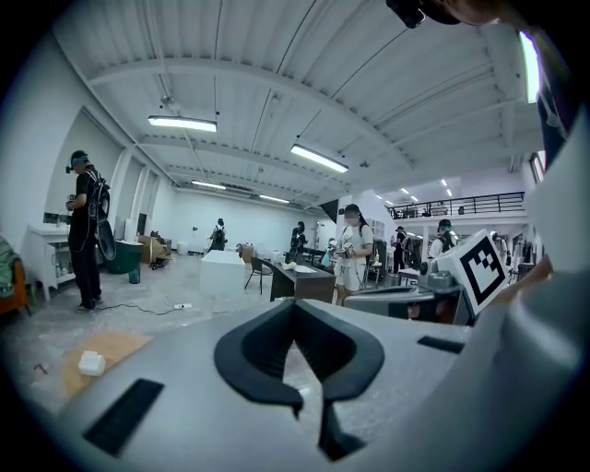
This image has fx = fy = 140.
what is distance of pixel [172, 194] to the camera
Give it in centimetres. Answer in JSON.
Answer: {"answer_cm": 397.0}
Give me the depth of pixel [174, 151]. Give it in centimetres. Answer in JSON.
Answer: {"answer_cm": 251.7}
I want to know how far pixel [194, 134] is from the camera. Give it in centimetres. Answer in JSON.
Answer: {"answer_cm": 203.5}
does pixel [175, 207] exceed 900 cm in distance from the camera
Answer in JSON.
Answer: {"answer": false}
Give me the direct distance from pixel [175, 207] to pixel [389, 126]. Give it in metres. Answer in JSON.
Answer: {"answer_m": 6.165}
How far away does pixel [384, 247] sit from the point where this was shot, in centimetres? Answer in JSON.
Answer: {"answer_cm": 321.3}
